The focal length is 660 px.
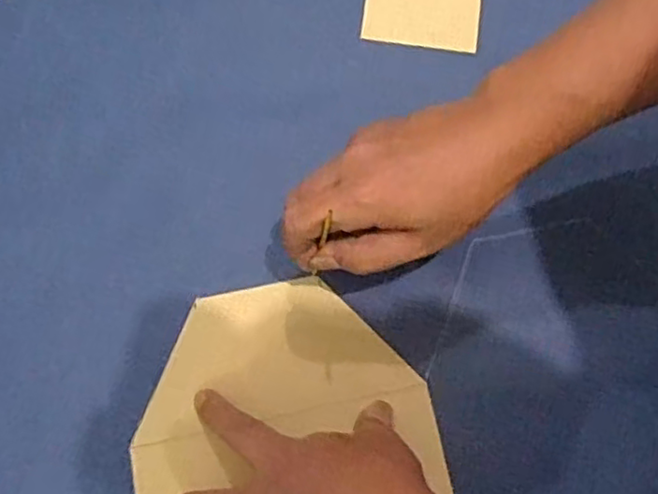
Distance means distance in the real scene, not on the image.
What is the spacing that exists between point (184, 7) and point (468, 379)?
1.056ft

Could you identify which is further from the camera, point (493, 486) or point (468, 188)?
point (493, 486)

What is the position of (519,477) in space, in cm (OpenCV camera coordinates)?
(11.3, 13.7, 38.3)

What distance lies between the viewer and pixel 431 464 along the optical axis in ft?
1.253

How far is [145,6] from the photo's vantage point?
47.9cm

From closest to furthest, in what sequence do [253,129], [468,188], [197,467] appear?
1. [468,188]
2. [197,467]
3. [253,129]

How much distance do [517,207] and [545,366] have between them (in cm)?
10.4

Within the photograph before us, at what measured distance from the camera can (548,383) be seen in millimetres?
401

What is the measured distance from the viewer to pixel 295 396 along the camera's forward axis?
39.7 centimetres

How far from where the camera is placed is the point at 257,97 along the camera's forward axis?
1.512ft

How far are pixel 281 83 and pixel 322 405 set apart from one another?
221 millimetres

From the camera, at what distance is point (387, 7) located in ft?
1.562

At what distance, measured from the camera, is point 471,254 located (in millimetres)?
425

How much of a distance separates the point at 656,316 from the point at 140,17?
0.404 metres

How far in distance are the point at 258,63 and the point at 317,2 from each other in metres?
0.061

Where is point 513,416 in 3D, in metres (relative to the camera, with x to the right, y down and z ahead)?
(0.112, 0.103, 0.395)

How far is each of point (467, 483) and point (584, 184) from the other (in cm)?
20.7

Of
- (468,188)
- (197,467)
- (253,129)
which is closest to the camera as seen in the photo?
(468,188)

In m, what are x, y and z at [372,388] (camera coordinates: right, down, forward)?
(0.027, 0.087, 0.399)

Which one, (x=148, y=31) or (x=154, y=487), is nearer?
(x=154, y=487)

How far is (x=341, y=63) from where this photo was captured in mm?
468

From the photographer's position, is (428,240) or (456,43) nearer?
(428,240)

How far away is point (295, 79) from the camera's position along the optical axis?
464 millimetres
